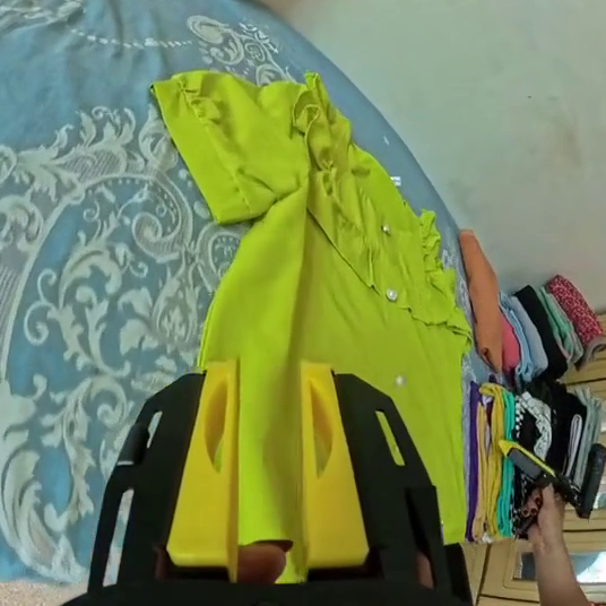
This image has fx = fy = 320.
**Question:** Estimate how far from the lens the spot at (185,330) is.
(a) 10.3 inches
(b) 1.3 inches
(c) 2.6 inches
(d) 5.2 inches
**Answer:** a

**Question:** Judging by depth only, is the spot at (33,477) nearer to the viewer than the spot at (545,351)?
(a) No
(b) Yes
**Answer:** b

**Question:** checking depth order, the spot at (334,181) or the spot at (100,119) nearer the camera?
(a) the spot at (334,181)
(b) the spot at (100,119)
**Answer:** b

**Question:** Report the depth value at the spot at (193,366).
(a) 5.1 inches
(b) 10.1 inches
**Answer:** b

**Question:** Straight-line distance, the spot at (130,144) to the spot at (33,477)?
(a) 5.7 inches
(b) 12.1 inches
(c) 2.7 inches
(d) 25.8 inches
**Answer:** b

